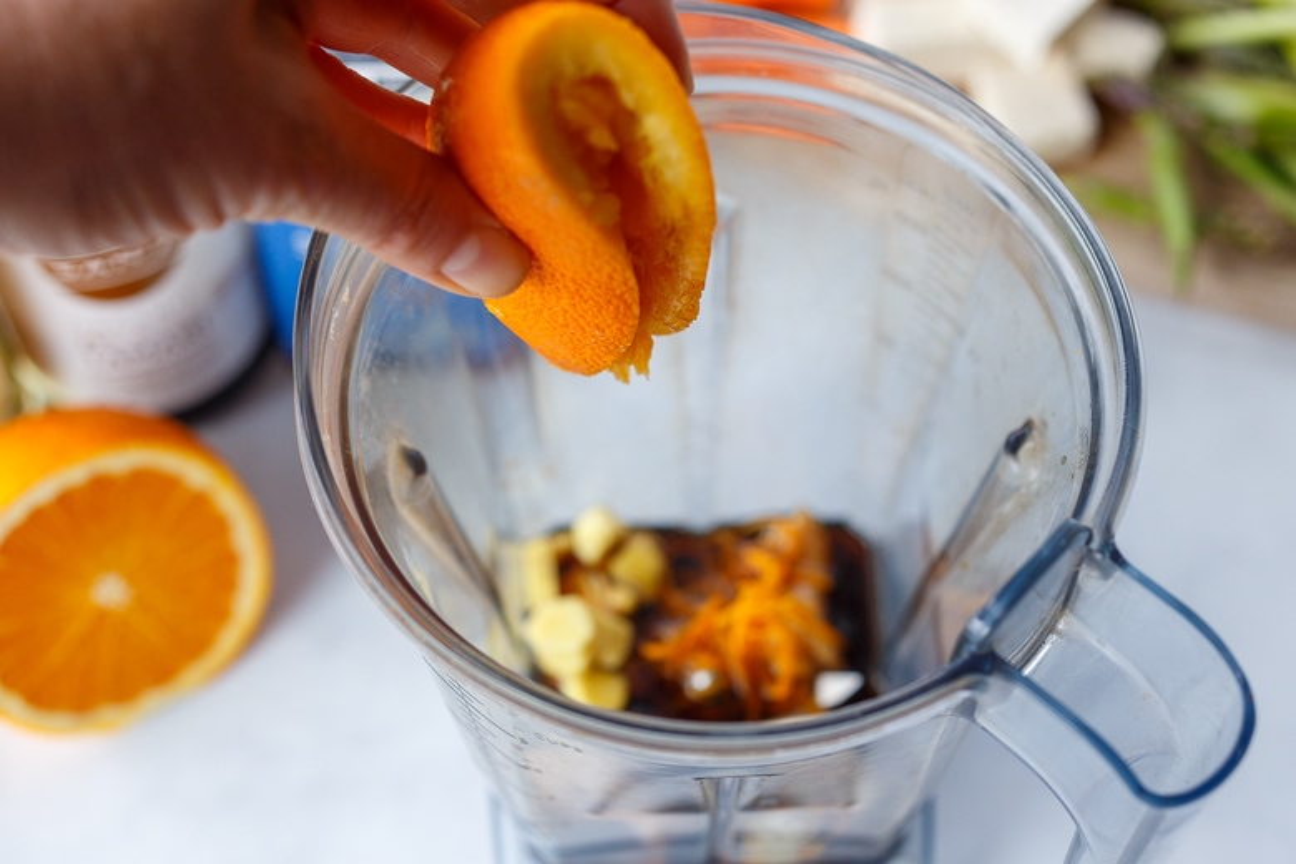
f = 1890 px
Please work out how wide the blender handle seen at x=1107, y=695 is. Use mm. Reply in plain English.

The blender handle seen at x=1107, y=695 has a width of 42 mm.

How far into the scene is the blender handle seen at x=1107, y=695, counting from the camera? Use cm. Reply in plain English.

Looking through the camera, the blender handle seen at x=1107, y=695 is about 34.8 cm away.

